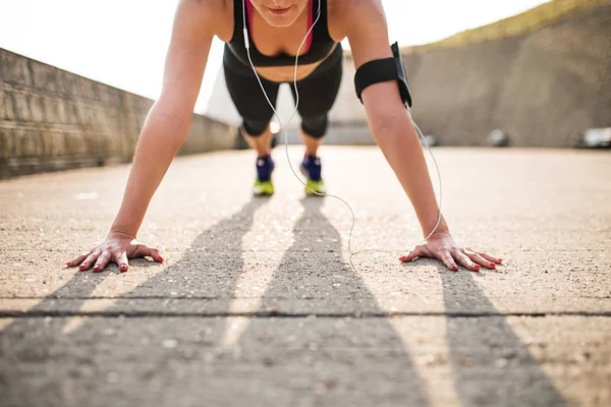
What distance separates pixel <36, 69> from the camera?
237.2 centimeters
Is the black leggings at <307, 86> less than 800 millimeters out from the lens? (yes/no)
no
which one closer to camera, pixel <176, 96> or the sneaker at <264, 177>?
pixel <176, 96>
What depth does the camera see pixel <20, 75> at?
224.0 centimeters
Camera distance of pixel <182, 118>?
101.5 centimeters
